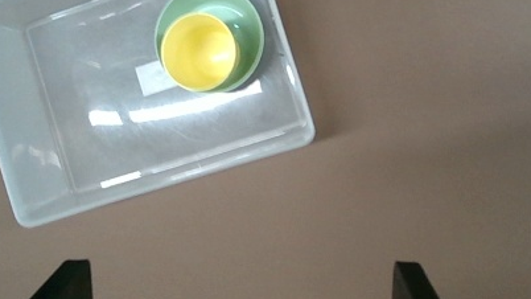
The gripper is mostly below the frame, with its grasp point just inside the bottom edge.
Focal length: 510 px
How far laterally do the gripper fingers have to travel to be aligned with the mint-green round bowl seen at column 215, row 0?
Probably 5.5 centimeters to the left.
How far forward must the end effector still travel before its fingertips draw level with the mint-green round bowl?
That'd be 41.0 centimeters.
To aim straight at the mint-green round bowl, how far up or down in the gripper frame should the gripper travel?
Nudge it 13.5 centimeters up.
